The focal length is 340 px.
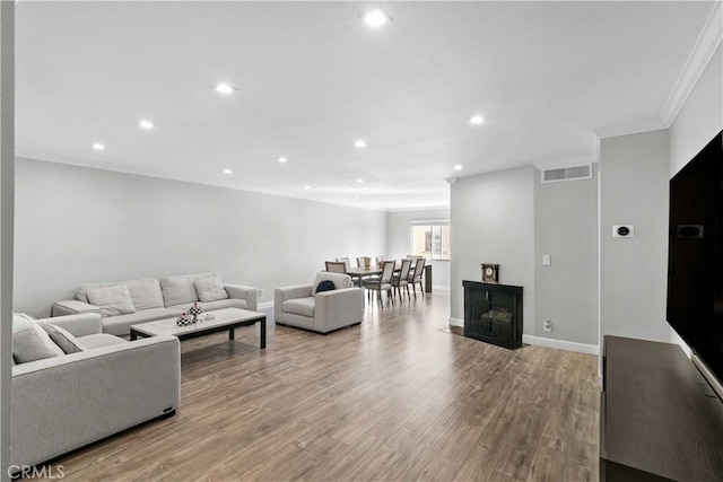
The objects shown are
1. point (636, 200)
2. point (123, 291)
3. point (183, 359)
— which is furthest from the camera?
point (123, 291)

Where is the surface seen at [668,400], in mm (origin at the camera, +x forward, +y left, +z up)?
(1531, -1374, -713)

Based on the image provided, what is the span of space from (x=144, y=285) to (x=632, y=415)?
5573 millimetres

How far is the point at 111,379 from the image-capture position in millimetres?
2324

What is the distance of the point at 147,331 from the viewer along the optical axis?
354 cm

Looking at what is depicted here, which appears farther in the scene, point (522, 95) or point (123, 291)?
point (123, 291)

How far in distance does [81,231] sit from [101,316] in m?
1.46

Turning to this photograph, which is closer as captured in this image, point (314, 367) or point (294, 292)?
point (314, 367)

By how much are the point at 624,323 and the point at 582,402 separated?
0.87 metres

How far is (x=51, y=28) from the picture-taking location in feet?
5.88

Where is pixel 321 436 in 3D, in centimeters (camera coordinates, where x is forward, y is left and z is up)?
(240, 28, -137)

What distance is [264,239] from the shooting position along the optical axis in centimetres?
717

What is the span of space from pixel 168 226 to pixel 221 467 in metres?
4.51

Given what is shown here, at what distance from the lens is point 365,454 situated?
7.23 feet

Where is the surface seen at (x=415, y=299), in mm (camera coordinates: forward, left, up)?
(8203, -1288, -1410)

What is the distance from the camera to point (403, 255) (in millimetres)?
10883

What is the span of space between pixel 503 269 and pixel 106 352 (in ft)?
15.1

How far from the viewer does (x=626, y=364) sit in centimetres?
198

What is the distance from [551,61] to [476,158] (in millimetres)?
2345

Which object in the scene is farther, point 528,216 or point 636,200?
point 528,216

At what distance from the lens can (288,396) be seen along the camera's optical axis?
301 cm

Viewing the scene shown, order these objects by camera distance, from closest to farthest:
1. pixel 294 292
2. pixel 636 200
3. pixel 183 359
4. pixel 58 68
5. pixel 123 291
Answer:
pixel 58 68
pixel 636 200
pixel 183 359
pixel 123 291
pixel 294 292

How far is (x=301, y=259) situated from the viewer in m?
8.03
